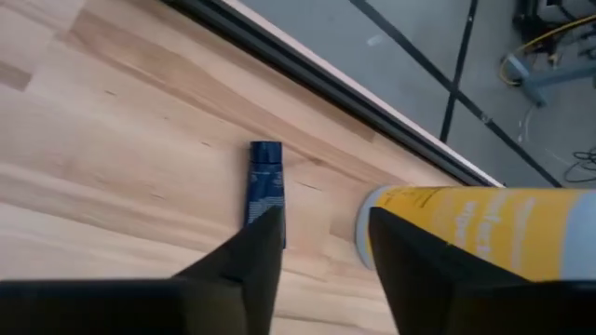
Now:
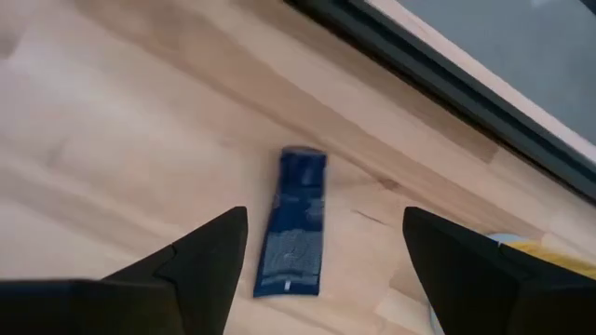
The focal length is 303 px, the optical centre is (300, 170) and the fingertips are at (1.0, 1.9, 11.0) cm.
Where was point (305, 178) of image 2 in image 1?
[270, 158]
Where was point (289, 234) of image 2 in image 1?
[263, 201]
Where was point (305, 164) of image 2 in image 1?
[269, 148]
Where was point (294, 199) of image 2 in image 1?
[266, 173]
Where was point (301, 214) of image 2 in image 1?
[271, 184]
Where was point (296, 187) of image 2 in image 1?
[266, 164]
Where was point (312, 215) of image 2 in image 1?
[277, 184]
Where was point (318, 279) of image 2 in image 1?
[284, 236]
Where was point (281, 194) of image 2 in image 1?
[255, 171]
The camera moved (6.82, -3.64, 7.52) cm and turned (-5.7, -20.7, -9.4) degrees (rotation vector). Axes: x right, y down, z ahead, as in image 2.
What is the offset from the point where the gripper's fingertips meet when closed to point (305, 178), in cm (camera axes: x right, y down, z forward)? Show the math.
In image 1: (270, 158)
Lens distortion: small
Corrected for the turn = (270, 158) rotated by (5.7, 20.7, 9.4) degrees = (386, 131)
Shift in x = 386 − 305 = 81 px
Pixels from centre = 386 − 300 = 86 px
Depth = (focal length × move right − pixels from centre × move ahead) ÷ shift = (303 × 6.82 − 86 × 7.52) ÷ 81 = (2066.46 − 646.72) ÷ 81 = 1419.74 ÷ 81 = 17.5 cm
Right of the camera = (x − centre x) × depth ÷ focal length = (305 − 300) × 17.5 ÷ 303 = 0.3 cm
Down from the camera = (y − centre y) × depth ÷ focal length = (178 − 170) × 17.5 ÷ 303 = 0.5 cm
Offset = (right, down, depth) − fingertips = (0.3, 0.5, 17.5) − (1.0, 1.9, 11.0) = (-0.7, -1.4, 6.5) cm
Between the fingers? no
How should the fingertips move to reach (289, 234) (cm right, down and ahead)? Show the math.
In image 1: (263, 201)
Lens distortion: small
Corrected for the turn = (263, 201) rotated by (5.7, 20.7, 9.4) degrees = (371, 173)
Shift in x = 371 − 289 = 82 px
Pixels from centre = 371 − 300 = 71 px
Depth = (focal length × move right − pixels from centre × move ahead) ÷ shift = (303 × 6.82 − 71 × 7.52) ÷ 82 = (2066.46 − 533.92) ÷ 82 = 1532.54 ÷ 82 = 18.7 cm
Right of the camera = (x − centre x) × depth ÷ focal length = (289 − 300) × 18.7 ÷ 303 = -0.7 cm
Down from the camera = (y − centre y) × depth ÷ focal length = (234 − 170) × 18.7 ÷ 303 = 3.9 cm
Offset = (right, down, depth) − fingertips = (-0.7, 3.9, 18.7) − (1.0, 1.9, 11.0) = (-1.7, 2.0, 7.7) cm
Between the fingers? no
